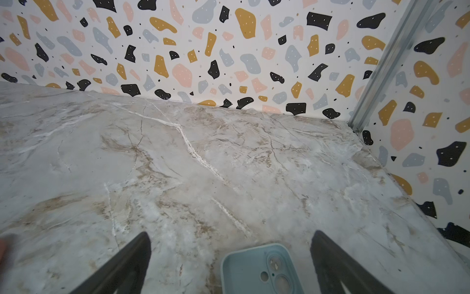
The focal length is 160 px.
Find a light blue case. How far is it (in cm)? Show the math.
Pixel: (257, 270)
Edges: (220, 268), (295, 268)
Size in the image = 295 - 220 = 75 px
True size ≈ 7.4 cm
Distance = focal length · true size / size in the image = 160 · 7.4 / 75 = 15.8 cm
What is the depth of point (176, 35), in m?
0.413
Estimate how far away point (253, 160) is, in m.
0.301
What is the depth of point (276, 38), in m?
0.391
